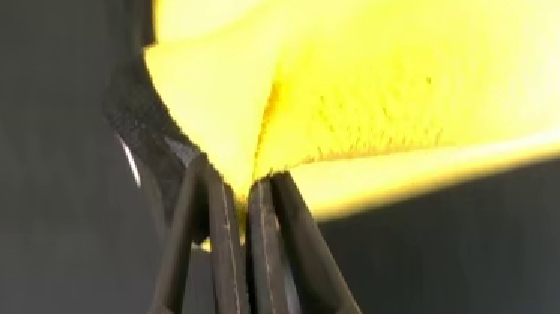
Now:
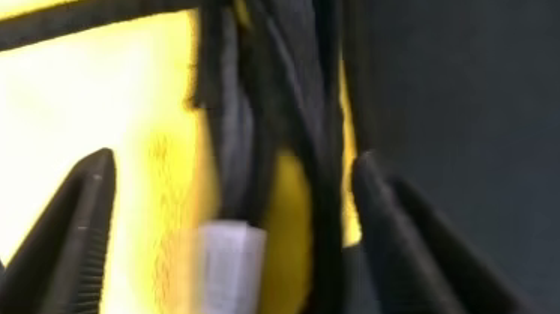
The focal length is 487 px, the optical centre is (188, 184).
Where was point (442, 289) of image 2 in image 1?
on the gripper
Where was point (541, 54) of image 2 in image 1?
out of view
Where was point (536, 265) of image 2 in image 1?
out of view
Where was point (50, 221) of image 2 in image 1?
on the gripper
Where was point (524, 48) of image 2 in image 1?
out of view
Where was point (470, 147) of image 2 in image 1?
out of view
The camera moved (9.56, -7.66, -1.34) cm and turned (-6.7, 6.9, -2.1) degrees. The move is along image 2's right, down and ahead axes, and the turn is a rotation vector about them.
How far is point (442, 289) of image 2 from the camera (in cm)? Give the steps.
Match in image 1: it moves with the camera, so can't triangulate
Depth ≈ 8.9 cm
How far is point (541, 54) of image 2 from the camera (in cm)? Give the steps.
Match in image 1: out of view, so can't triangulate
Depth ≈ 21.2 cm
